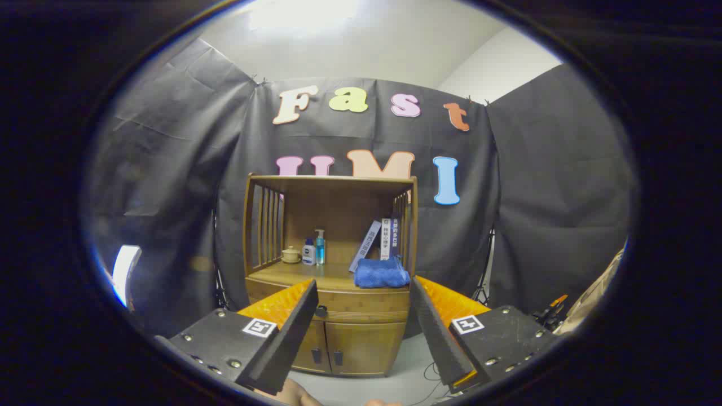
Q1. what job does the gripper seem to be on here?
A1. It seems to be approaching a wooden cabinet to handle the items on its shelf.

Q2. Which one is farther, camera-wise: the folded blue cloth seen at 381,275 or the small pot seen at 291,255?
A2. The small pot

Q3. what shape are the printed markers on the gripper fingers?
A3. square

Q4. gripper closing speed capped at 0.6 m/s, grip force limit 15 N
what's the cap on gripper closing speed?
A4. 0.6 m/s

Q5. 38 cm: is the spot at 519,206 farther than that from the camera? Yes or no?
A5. Yes

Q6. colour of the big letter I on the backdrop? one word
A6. blue

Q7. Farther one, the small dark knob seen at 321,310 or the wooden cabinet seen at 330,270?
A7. The wooden cabinet

